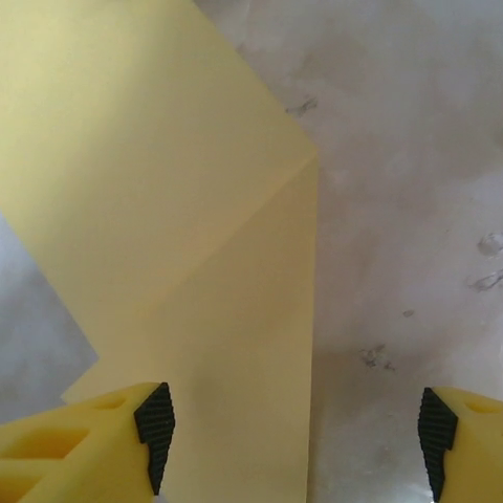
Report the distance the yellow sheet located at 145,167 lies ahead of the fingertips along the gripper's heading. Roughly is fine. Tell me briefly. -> About 7 centimeters along the axis.
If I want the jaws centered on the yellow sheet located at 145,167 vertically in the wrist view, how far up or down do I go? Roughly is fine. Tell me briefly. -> Just 4 centimeters up.
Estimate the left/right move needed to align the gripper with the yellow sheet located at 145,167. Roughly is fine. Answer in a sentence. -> It's 5 centimeters left.
